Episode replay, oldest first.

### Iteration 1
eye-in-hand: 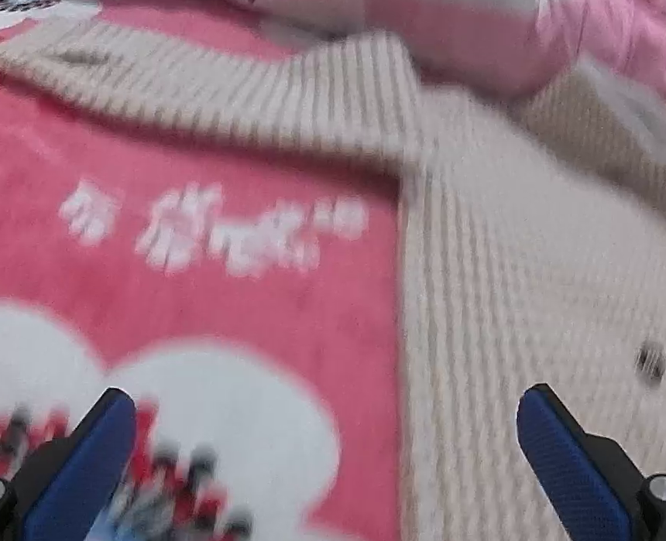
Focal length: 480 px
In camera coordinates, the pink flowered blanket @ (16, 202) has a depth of 9.1 inches.

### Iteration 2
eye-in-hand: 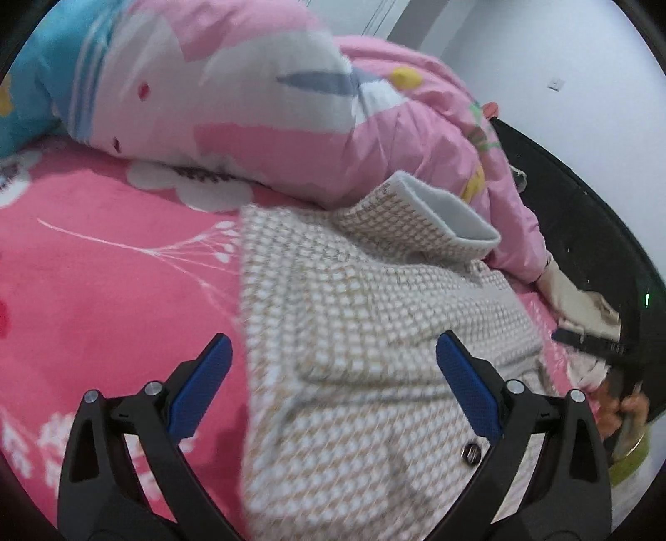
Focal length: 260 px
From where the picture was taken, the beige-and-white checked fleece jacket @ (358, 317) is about 7.7 inches away.
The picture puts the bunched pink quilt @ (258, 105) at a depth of 8.0 inches.
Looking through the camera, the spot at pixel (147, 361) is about 5.1 inches away.
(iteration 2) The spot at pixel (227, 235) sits 9.8 inches from the camera.
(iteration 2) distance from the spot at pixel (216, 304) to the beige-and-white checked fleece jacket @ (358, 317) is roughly 4.5 inches
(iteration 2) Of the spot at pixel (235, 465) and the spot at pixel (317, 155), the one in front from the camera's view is the spot at pixel (235, 465).
